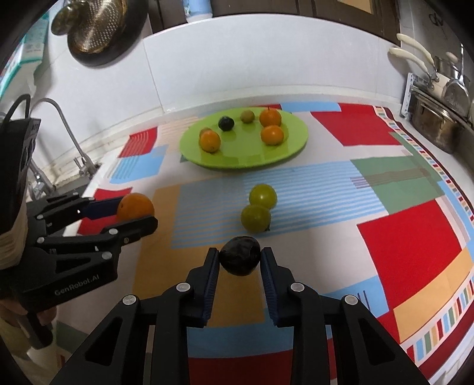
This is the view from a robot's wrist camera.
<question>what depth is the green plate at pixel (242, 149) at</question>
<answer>276 mm</answer>
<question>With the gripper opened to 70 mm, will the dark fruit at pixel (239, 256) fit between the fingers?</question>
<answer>yes</answer>
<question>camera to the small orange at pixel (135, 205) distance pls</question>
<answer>140 mm</answer>
